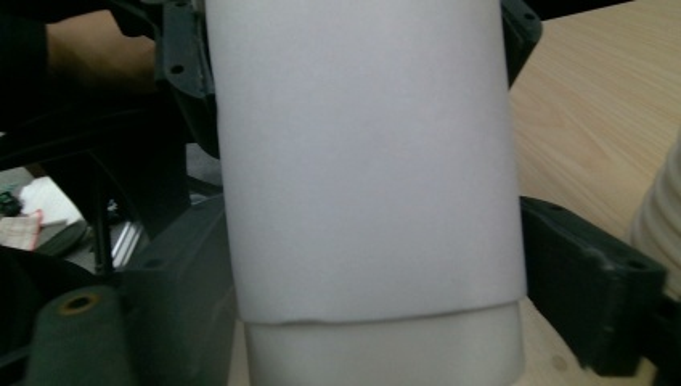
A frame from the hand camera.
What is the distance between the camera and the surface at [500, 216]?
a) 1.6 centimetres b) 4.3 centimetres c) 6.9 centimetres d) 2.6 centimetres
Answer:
c) 6.9 centimetres
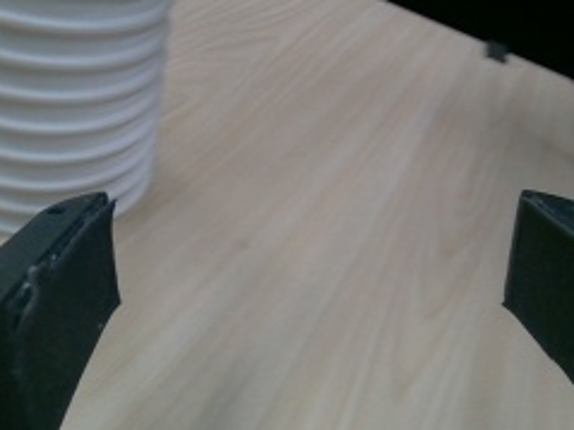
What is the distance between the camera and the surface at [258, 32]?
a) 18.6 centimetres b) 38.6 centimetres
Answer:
b) 38.6 centimetres
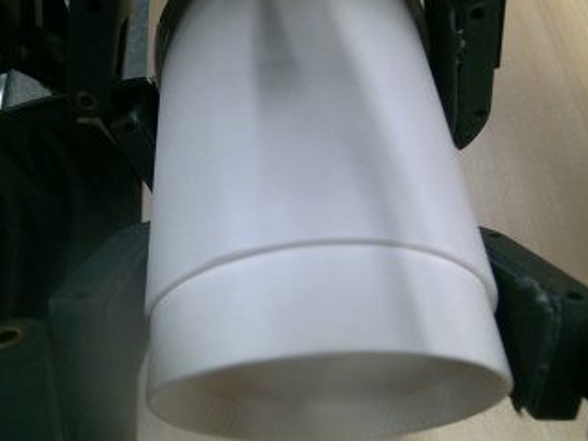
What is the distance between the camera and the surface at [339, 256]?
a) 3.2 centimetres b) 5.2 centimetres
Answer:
b) 5.2 centimetres
